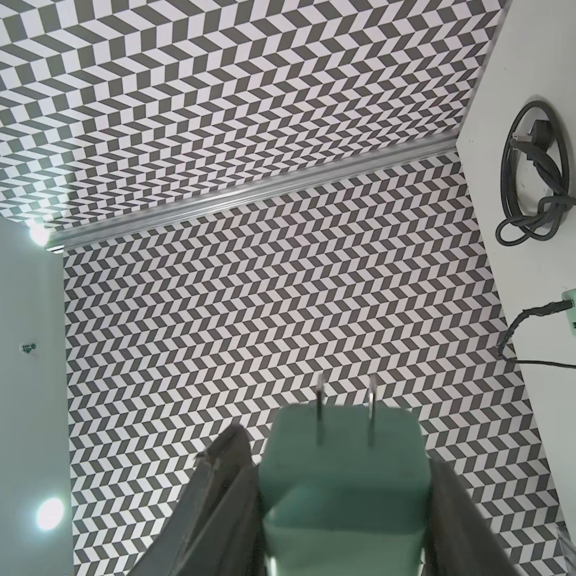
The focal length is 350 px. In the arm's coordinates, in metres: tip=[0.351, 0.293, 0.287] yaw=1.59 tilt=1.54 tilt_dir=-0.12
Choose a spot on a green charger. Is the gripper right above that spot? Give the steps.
Green charger: at (339, 508)
Spot straight below the gripper: right of the picture
Gap right in the picture ≈ -0.015 m
Gap up in the picture ≈ 0.022 m
Picture right, in the arm's axes = (cos(yaw), sin(yaw)) = (cos(1.59), sin(1.59)) = (-0.019, 1.000)
Picture up, in the arm's axes = (-sin(yaw), cos(yaw)) = (-1.000, -0.019)
Move = gap right · picture right + gap up · picture up = -0.015 · (-0.019, 1.000) + 0.022 · (-1.000, -0.019) = (-0.022, -0.015) m
Goal = tip + move = (0.351, 0.293) + (-0.022, -0.015) = (0.329, 0.278) m
Distance to move = √((-0.022)² + (-0.015)²) = 0.027 m
Lined up (within 0.02 m)? 0.027 ≥ 0.02, so no
